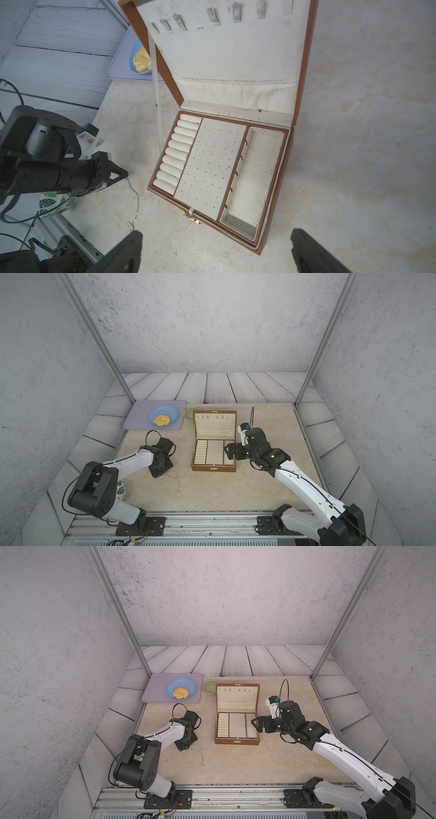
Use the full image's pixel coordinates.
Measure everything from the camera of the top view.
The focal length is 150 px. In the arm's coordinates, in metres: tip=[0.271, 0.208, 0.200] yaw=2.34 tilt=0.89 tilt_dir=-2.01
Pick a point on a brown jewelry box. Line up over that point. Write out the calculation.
Brown jewelry box: pixel (304, 70)
Going straight down, the gripper lands at: (255, 217)
Offset right in the picture ≈ 0.076 m
Offset up in the picture ≈ 0.142 m
Picture right, in the arm's axes = (cos(yaw), sin(yaw)) = (cos(2.34), sin(2.34)) = (-0.696, 0.718)
Picture up, in the arm's axes = (-sin(yaw), cos(yaw)) = (-0.718, -0.696)
Move = offset right × picture right + offset up × picture up = 0.076 × (-0.696, 0.718) + 0.142 × (-0.718, -0.696) = (-0.155, -0.044) m
Goal = tip + move = (0.271, 0.208) + (-0.155, -0.044) = (0.116, 0.164) m
Length of the move = √((-0.155)² + (-0.044)²) = 0.161 m
Lined up before the move (within 0.02 m)? 0.161 ≥ 0.02, so no
